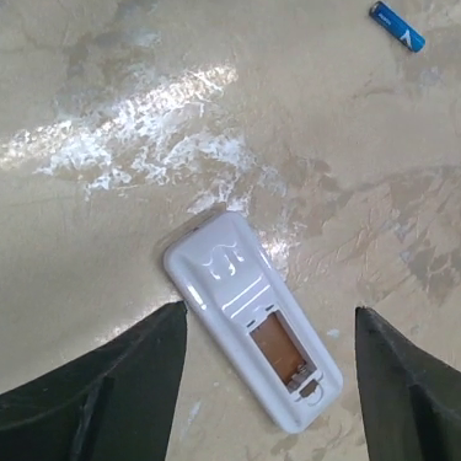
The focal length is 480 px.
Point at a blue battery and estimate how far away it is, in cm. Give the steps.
Location: (381, 14)
Opposite edges: (373, 6), (422, 48)
Apparent size = √((422 - 373)² + (48 - 6)²) = 65 px
Real size ≈ 4.4 cm
Depth = focal length × real size / apparent size = 480 × 4.4 / 65 = 32.5 cm
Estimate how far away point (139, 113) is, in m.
0.243
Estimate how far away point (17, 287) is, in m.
0.219
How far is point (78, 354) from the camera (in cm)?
23.2
